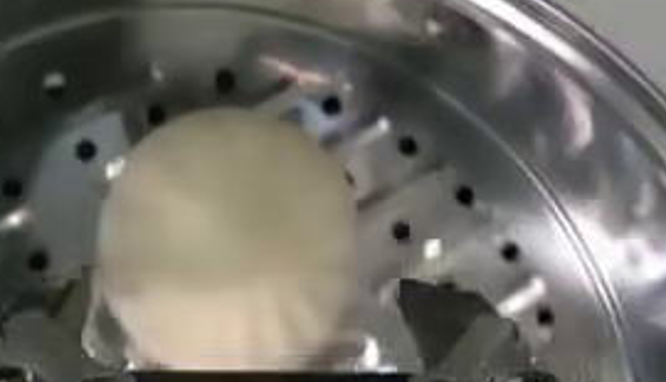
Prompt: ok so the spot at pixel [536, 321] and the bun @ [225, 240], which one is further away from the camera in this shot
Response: the spot at pixel [536, 321]

